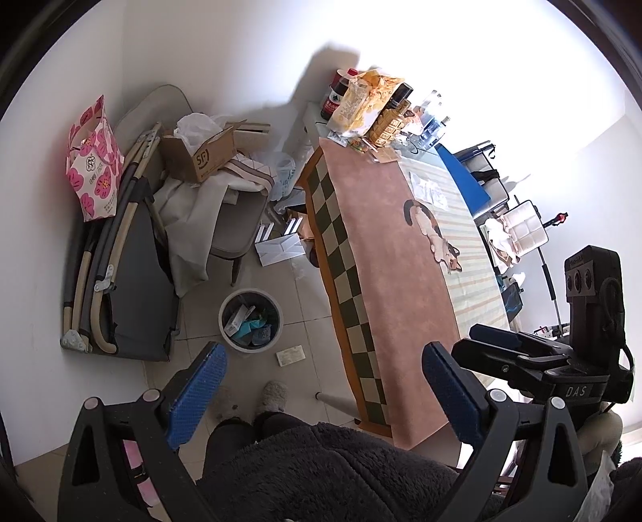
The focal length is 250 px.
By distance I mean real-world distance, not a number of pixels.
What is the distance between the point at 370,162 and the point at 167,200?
671mm

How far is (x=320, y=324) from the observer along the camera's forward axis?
1267 mm

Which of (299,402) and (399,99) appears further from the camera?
(299,402)

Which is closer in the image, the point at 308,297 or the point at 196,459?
the point at 196,459

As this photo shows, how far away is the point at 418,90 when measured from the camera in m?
0.794

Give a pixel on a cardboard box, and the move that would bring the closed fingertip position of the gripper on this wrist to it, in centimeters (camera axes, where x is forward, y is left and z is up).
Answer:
[201,155], offset (45.7, 34.6, 36.7)

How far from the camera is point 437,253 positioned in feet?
2.413

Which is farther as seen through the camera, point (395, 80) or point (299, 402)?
point (299, 402)

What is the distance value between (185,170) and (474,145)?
157.3cm

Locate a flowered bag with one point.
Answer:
(94, 161)

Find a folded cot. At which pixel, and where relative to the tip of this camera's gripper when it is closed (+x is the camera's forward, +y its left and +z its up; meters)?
(133, 281), offset (0.361, 0.481, 0.009)

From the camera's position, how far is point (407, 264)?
655 millimetres

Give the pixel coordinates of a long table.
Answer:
[393, 281]

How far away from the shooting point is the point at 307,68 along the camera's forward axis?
642mm

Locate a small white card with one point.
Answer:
(290, 355)

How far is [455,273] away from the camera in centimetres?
74.7

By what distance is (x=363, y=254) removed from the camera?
23.82 inches

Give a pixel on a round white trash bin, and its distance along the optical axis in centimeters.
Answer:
[251, 319], 94.4 centimeters

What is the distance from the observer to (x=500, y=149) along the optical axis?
4.109ft

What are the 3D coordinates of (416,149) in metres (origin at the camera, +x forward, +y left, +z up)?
(0.951, -0.421, 0.542)

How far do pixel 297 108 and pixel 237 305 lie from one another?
2.746ft

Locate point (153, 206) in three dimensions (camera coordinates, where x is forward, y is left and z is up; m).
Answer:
(0.536, 0.455, 0.175)

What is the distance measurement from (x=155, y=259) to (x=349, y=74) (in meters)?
0.852
